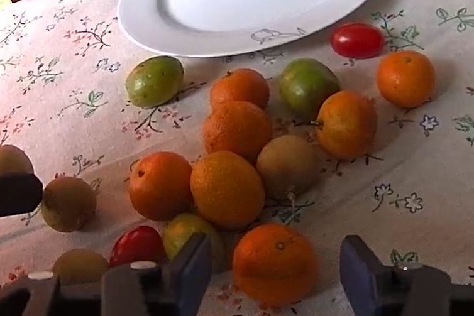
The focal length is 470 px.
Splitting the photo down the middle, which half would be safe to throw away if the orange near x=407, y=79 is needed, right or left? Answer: Left.
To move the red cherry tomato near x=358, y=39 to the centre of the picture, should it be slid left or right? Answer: Left.
